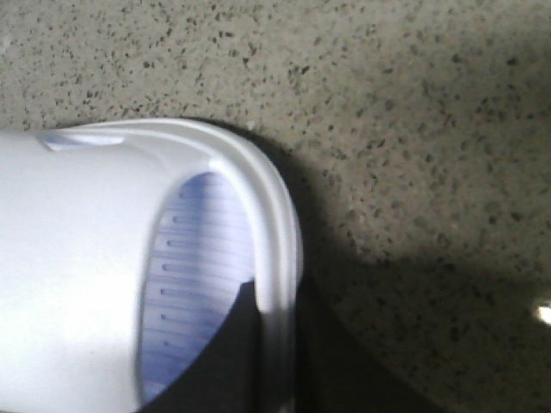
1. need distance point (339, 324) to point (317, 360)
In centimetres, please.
~1.5 centimetres
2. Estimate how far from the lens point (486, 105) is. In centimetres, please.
It's 11.7 centimetres away.
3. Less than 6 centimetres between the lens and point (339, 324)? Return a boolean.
false
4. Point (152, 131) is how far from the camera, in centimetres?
Approximately 13.5 centimetres.
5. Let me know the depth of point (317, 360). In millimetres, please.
Close to 75 millimetres.
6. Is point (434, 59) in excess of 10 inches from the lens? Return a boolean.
false
